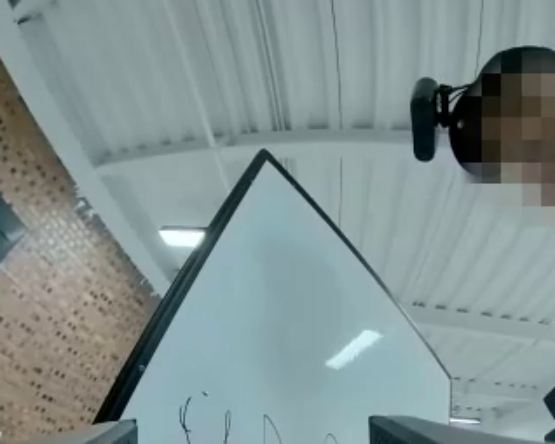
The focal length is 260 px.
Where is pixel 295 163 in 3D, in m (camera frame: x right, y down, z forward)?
(0.129, -0.415, 1.901)

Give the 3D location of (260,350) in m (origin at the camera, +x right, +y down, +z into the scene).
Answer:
(-0.021, 0.172, 0.325)

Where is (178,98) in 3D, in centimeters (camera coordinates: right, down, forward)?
(-66.8, -89.1, 178.6)

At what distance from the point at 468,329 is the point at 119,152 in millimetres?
3781

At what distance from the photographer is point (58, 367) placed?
5.279ft

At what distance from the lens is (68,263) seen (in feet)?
6.160

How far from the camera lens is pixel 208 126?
63.84 inches

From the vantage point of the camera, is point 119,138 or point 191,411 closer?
point 191,411

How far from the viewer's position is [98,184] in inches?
86.18

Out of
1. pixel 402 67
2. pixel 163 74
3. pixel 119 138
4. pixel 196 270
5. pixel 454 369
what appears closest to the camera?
pixel 196 270

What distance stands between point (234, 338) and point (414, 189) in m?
1.793

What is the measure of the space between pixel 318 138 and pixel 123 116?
1567mm

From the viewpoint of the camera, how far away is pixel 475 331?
2.178 meters

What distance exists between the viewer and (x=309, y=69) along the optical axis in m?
1.479

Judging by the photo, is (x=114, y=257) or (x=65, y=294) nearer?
(x=65, y=294)

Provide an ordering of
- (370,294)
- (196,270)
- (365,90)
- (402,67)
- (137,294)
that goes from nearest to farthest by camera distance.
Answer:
(196,270)
(370,294)
(402,67)
(365,90)
(137,294)

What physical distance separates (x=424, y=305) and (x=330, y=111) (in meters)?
2.054

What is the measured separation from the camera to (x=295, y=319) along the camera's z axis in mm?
399

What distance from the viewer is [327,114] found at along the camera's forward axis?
5.328 feet

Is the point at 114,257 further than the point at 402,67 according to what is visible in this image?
Yes

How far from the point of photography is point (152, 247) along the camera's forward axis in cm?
279.3

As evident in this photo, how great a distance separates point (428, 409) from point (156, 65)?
2.339 m

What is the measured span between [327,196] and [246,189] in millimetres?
1618
